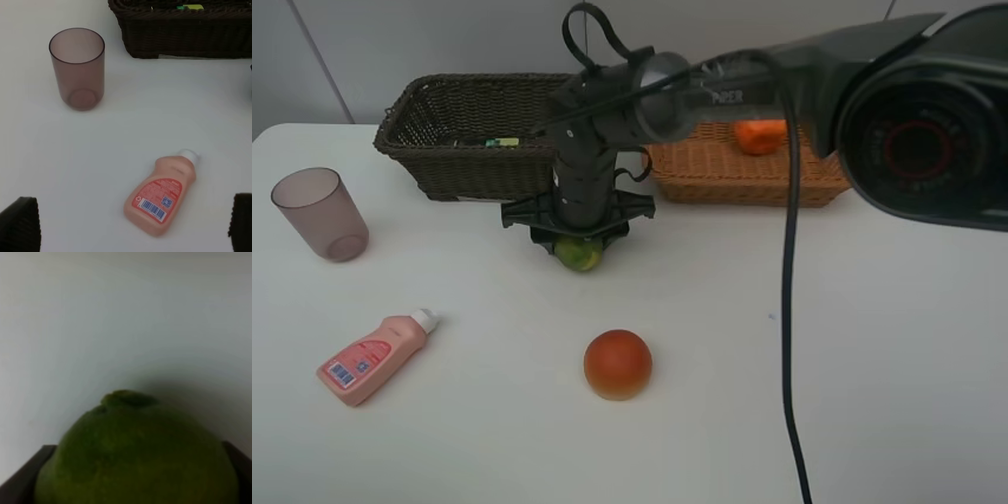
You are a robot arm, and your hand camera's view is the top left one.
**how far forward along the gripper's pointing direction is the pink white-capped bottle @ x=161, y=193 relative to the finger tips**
Estimated 20 cm.

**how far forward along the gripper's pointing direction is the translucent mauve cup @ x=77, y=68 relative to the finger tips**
Estimated 28 cm.

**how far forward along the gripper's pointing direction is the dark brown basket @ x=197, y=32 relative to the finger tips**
Estimated 39 cm.

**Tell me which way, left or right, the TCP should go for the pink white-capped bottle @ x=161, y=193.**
It's right for the pink white-capped bottle @ x=161, y=193.

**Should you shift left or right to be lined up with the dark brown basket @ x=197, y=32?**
Right!

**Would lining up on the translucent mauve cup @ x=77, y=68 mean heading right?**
nope

